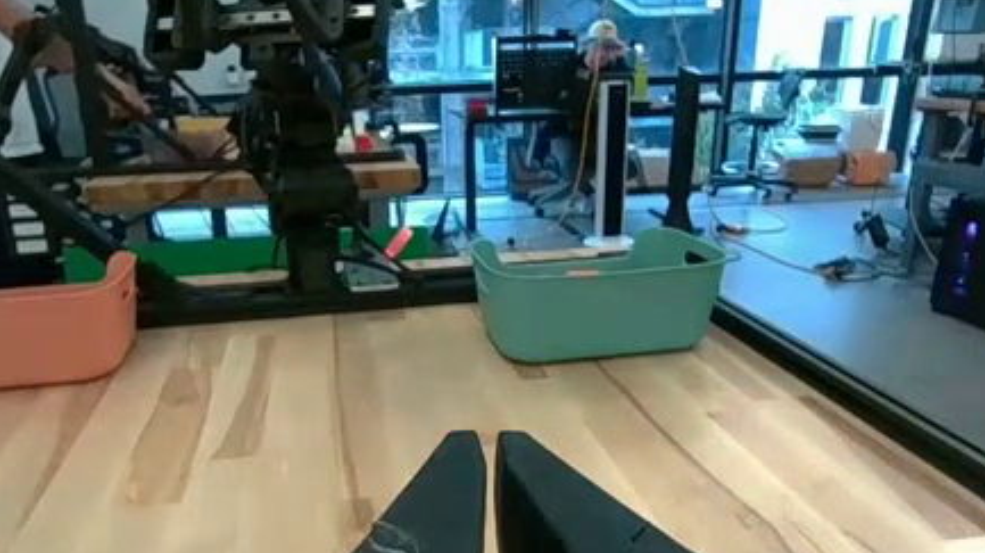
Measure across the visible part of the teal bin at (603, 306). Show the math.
Real span ≈ 19.5 cm
Edges: (480, 304), (720, 286)
Apparent span = √((720 - 480)² + (304 - 286)²) = 241 px
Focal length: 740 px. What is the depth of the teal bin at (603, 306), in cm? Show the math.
Depth = focal length × real span / apparent span = 740 × 19.5 / 241 = 59.9 cm
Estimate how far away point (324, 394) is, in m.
0.575
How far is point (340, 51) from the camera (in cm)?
54.6
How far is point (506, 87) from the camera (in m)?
4.358
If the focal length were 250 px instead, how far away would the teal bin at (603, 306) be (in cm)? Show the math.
Depth = focal length × real span / apparent span = 250 × 19.5 / 241 = 20.2 cm
